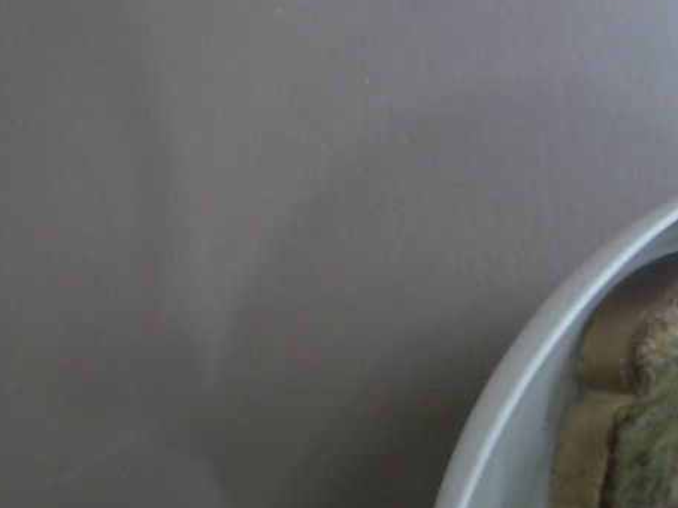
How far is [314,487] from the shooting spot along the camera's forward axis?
185mm

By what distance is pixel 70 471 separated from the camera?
0.543 feet

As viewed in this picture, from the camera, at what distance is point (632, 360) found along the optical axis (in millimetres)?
148

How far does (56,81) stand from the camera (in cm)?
16.0

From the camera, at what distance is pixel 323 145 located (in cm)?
18.2

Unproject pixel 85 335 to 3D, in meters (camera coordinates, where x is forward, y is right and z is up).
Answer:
(0.165, -0.059, -0.019)

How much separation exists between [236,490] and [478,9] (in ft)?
0.48

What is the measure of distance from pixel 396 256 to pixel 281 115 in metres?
0.05

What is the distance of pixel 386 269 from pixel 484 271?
0.102 ft

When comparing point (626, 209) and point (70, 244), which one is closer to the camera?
point (70, 244)

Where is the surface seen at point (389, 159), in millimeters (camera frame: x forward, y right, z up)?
(188, 14, 26)

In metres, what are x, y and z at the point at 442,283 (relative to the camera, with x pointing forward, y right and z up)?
(0.195, 0.029, -0.008)

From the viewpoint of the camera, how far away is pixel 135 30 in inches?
6.50

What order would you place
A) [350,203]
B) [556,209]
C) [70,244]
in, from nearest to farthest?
[70,244]
[350,203]
[556,209]

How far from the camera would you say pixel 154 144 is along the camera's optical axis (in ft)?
0.55

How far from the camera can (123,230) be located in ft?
0.55

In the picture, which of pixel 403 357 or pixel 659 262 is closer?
pixel 659 262

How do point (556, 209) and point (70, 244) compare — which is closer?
point (70, 244)

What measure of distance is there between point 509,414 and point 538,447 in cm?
1.2

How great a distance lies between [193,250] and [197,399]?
3.7 cm

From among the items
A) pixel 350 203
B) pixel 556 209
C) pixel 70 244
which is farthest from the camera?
pixel 556 209

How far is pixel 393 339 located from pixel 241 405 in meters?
0.04

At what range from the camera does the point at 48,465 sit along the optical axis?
6.44 inches
